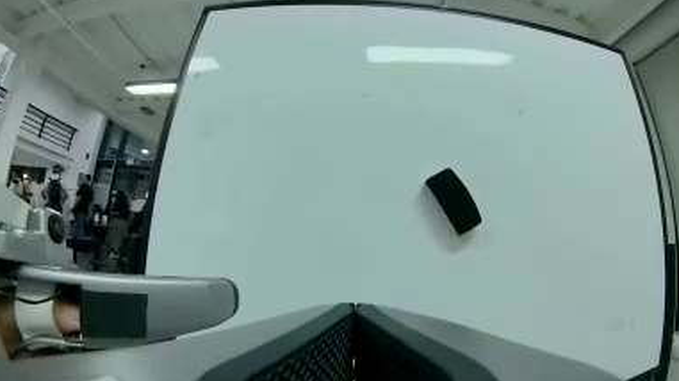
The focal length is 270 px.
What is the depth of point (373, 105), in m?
0.468
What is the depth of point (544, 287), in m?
0.408
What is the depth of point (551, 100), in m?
0.481
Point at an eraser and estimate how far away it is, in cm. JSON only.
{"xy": [455, 202], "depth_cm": 42.0}
